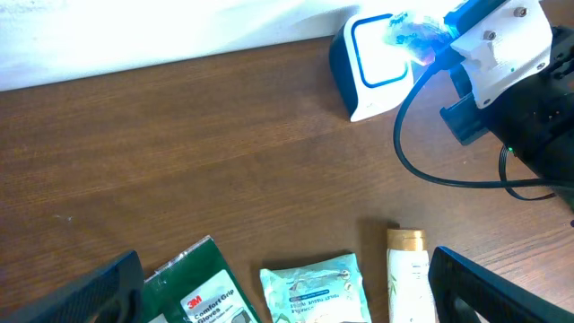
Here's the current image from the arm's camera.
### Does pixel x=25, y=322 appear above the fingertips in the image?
No.

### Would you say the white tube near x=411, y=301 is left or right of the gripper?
I'd say right.

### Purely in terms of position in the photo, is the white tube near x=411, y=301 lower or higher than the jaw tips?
In the photo, the white tube near x=411, y=301 appears lower than the jaw tips.

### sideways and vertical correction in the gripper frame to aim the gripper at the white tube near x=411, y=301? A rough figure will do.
It's 15 centimeters right and 24 centimeters down.

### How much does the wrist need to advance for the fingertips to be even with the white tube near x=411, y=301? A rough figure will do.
That'd be 17 centimeters.

